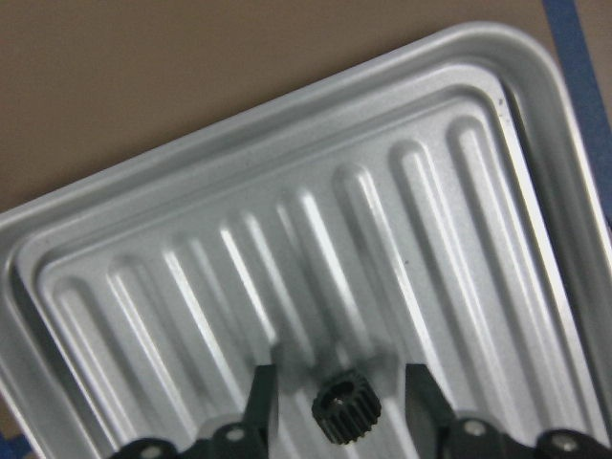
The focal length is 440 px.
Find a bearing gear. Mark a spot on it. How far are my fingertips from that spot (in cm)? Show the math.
Where the fingertips would meet: pixel (340, 389), depth ≈ 16.0 cm
Bearing gear: pixel (346, 407), depth ≈ 14.1 cm
Ahead = object depth - fingertip depth = 14.1 - 16.0 = -1.9 cm
Right of the fingertips ≈ 0.1 cm
Down from the fingertips ≈ -0.1 cm
Total distance = √(ahead² + right² + down²) = √((-1.9)² + 0.1² + (-0.1)²) = 1.9 cm
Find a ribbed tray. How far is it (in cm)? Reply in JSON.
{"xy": [239, 120], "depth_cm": 13.4}
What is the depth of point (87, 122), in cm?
14.2
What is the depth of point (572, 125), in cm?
13.8
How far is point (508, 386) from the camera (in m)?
0.163
